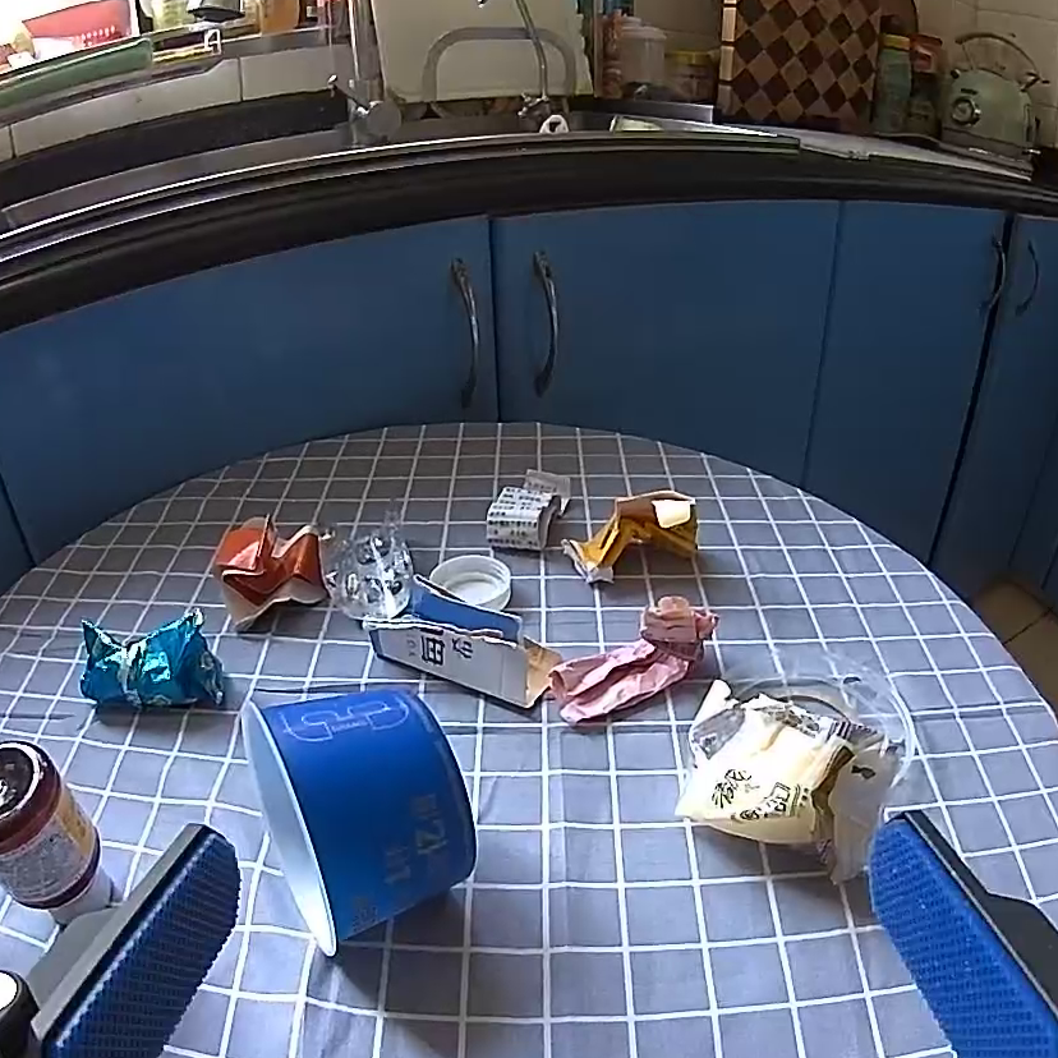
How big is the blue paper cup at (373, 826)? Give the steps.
Real size: about 7.2 cm
Endpoints: (315, 693), (410, 908)
Apparent size = sqrt((410 - 315)^2 + (908 - 693)^2) = 235 px
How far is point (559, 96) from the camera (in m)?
0.90
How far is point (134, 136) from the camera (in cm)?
72.6
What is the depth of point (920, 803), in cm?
29.0
